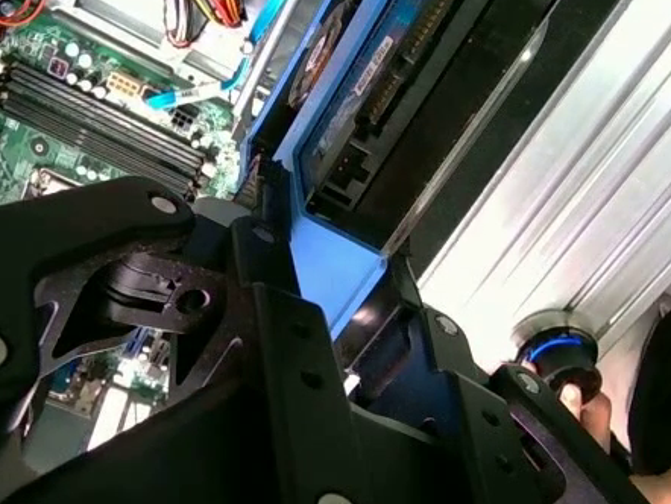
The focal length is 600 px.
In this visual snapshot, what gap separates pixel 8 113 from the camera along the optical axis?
1.194 ft

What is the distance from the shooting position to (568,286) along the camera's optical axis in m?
0.49

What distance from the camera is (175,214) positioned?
0.10 m

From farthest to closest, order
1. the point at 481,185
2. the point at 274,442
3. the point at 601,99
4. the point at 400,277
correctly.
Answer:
the point at 601,99 → the point at 481,185 → the point at 400,277 → the point at 274,442

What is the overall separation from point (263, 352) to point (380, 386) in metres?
0.05

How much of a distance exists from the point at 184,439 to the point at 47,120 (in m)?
0.36

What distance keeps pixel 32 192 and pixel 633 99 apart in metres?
0.41

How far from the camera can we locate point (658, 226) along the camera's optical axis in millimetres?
468

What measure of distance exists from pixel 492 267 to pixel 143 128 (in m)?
0.28

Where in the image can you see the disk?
[412, 67]

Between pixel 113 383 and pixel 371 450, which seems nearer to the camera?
pixel 371 450

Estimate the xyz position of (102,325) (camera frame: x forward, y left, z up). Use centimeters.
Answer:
(10.3, 4.1, -1.3)

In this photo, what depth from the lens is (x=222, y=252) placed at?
114 millimetres

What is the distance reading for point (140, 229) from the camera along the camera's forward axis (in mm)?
95

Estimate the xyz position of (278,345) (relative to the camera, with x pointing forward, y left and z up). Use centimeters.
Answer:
(8.5, 0.8, -1.3)

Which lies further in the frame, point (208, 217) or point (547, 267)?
point (547, 267)

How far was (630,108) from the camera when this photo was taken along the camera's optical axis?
425 mm

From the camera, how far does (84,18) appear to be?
0.36 meters
